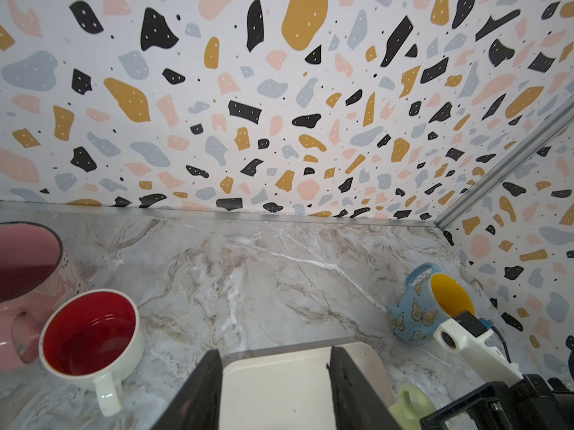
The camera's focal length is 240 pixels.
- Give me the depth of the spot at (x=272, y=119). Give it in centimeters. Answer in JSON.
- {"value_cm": 40.8}
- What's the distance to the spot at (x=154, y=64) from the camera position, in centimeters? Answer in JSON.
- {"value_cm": 30.8}
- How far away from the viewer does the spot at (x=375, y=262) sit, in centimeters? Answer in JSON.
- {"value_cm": 55.9}
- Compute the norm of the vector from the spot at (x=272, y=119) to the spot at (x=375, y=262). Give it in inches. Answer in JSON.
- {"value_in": 14.6}
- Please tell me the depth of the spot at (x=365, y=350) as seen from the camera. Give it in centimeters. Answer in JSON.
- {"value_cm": 40.6}
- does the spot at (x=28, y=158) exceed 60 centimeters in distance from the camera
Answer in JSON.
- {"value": false}
